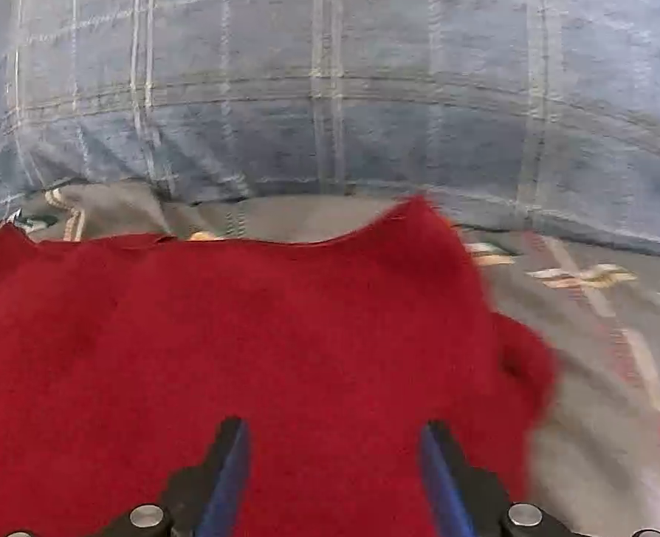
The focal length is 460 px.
How far does the camera sit from the spot at pixel x=562, y=123? 28.6 cm
depth of the spot at pixel x=245, y=387 17.2 cm
The spot at pixel x=235, y=4 closer than 50 cm to the lens? (Y/N) Y
Find the depth of the spot at pixel x=616, y=408. 17.7 cm
Going by depth from the camera, is the spot at pixel x=648, y=103 the nearer one relative to the spot at pixel x=160, y=154? (Y/N) Y
what depth is the spot at pixel x=270, y=151 at 34.6 cm
